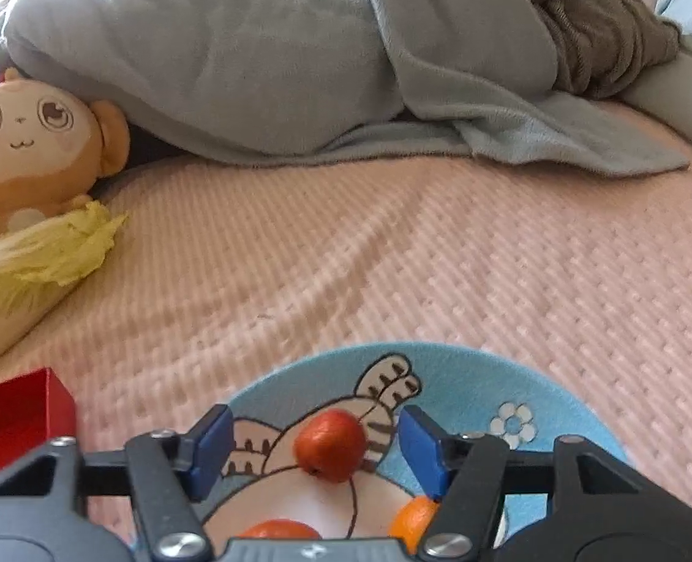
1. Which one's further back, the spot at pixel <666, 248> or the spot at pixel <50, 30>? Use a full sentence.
Measured from the camera, the farther of the spot at pixel <666, 248> and the spot at pixel <50, 30> is the spot at pixel <50, 30>.
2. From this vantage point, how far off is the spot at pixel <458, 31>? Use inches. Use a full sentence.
The distance between the lens and the spot at pixel <458, 31> is 15.5 inches.
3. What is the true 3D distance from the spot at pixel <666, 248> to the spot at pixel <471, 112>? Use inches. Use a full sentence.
Measured point to point, the spot at pixel <666, 248> and the spot at pixel <471, 112> are 7.9 inches apart.
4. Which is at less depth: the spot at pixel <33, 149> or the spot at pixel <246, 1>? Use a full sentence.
Comparing the spot at pixel <33, 149> with the spot at pixel <246, 1>, the nearer to the camera is the spot at pixel <33, 149>.
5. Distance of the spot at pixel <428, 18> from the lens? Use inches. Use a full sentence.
Relative to the camera, the spot at pixel <428, 18> sits at a depth of 15.4 inches.
